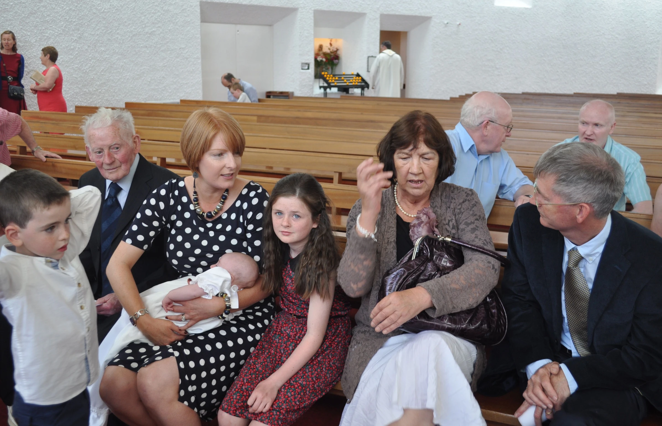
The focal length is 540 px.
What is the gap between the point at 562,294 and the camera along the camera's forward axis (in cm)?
172

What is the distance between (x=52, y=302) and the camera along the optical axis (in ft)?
4.55

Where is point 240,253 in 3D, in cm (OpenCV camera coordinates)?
(-32, 14, 190)

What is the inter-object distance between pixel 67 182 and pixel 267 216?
234 cm

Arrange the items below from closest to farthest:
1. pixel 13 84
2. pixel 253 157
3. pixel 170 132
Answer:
pixel 253 157, pixel 170 132, pixel 13 84

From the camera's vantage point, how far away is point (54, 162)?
304 centimetres

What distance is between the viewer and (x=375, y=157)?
10.8 ft

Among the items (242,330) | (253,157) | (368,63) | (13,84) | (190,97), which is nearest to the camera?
(242,330)

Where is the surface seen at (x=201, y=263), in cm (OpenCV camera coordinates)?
(-46, 18, 190)

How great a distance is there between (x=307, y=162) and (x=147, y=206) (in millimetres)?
1356

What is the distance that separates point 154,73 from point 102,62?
893mm

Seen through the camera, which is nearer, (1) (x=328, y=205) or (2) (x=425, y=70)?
(1) (x=328, y=205)

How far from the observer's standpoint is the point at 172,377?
5.41 feet

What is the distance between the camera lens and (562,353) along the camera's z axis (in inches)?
67.5

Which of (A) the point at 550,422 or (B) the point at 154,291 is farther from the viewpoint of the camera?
(B) the point at 154,291

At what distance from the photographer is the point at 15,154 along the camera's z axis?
4008 mm

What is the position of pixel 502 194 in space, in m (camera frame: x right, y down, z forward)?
(0.88, -0.10, 2.76)

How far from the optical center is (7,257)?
1315 mm

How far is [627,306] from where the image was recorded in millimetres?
1536

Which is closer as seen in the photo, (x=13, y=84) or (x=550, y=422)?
(x=550, y=422)

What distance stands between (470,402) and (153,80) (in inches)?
342

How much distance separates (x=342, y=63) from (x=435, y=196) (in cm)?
1100

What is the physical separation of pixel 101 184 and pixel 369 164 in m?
1.29
